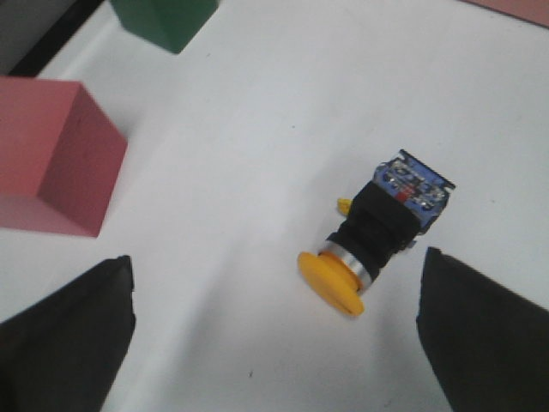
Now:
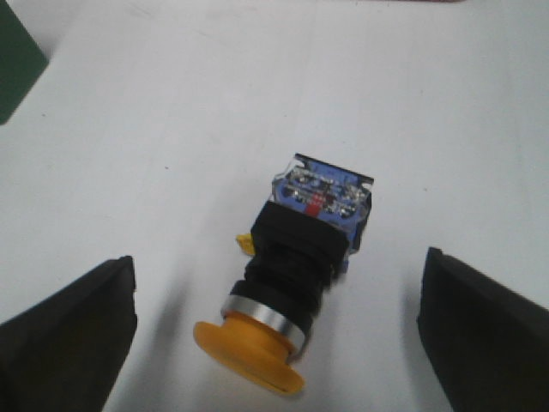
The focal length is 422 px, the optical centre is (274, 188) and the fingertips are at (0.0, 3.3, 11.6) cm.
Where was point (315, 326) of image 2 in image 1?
[380, 277]
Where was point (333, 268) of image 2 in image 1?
[404, 243]
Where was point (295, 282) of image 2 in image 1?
[375, 245]
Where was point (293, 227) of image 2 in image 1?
[384, 206]
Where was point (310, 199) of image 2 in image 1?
[402, 188]
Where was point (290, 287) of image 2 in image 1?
[370, 247]
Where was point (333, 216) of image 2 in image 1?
[415, 206]
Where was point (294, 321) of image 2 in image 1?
[367, 270]
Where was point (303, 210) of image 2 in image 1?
[394, 195]
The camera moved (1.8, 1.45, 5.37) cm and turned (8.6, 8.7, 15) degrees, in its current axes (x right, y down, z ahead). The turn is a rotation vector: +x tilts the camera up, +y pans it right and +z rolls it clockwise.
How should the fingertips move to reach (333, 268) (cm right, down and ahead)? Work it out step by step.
Same point in image 1: (404, 243)
Lens distortion: small
Without the rotation = (404, 243) rotated by (-8.6, -8.7, -15) degrees = (357, 278)
Shift in x = 357 - 333 = 24 px
Pixels from centre = 357 - 274 = 83 px
Depth = (focal length * move right - pixels from centre * move ahead) / shift = (422 * 1.8 - 83 * 5.37) / 24 = (759.6 - 445.71) / 24 = 313.89 / 24 = 13.1 cm
Right of the camera = (x - centre x) * depth / focal length = (333 - 274) * 13.1 / 422 = 1.8 cm
Down from the camera = (y - centre y) * depth / focal length = (268 - 188) * 13.1 / 422 = 2.5 cm
From the fingertips = (right, down, depth) - fingertips = (1.8, 2.5, 13.1) - (0.0, 3.3, 11.6) = (1.8, -0.8, 1.5) cm
Is that point where the fingertips would close? no
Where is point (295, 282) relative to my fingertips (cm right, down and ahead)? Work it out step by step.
Same point in image 1: (375, 245)
Lens distortion: small
Without the rotation = (375, 245) rotated by (-8.6, -8.7, -15) degrees = (331, 288)
Shift in x = 331 - 295 = 36 px
Pixels from centre = 331 - 274 = 57 px
Depth = (focal length * move right - pixels from centre * move ahead) / shift = (422 * 1.8 - 57 * 5.37) / 36 = (759.6 - 306.09) / 36 = 453.51 / 36 = 12.6 cm
Right of the camera = (x - centre x) * depth / focal length = (295 - 274) * 12.6 / 422 = 0.6 cm
Down from the camera = (y - centre y) * depth / focal length = (282 - 188) * 12.6 / 422 = 2.8 cm
From the fingertips = (right, down, depth) - fingertips = (0.6, 2.8, 12.6) - (0.0, 3.3, 11.6) = (0.6, -0.5, 1.0) cm
Is that point where the fingertips would close? maybe
